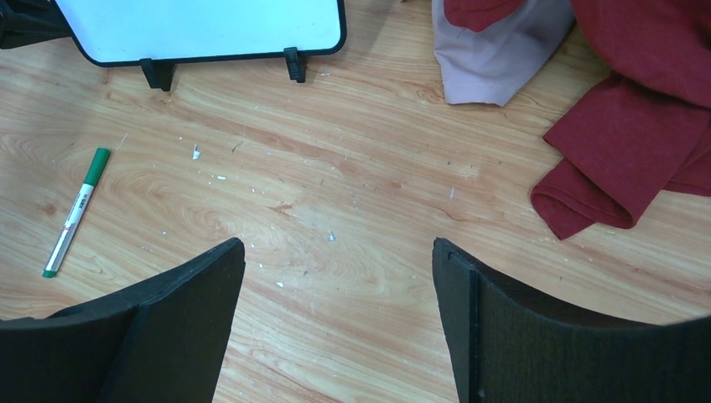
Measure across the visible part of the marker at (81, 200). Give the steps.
Real span ≈ 14.1 cm
Opposite edges: (48, 277), (105, 149)
Apparent span = √((105 − 48)² + (277 − 149)²) = 140 px
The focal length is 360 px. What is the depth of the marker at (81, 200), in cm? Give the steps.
Depth = focal length × real span / apparent span = 360 × 14.1 / 140 = 36.3 cm
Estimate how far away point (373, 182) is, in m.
0.341
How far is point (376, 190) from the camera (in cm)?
33.9
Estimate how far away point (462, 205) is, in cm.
32.4
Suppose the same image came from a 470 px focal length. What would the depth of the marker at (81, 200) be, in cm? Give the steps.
Depth = focal length × real span / apparent span = 470 × 14.1 / 140 = 47.3 cm
